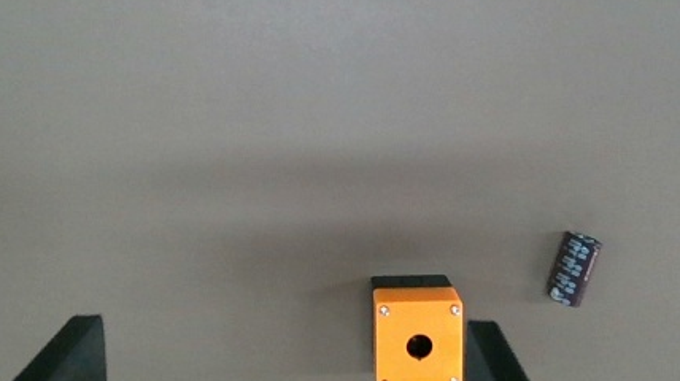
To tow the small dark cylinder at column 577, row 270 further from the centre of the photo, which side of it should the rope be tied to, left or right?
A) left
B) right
B) right

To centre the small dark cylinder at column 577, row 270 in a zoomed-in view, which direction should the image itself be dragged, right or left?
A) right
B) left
B) left

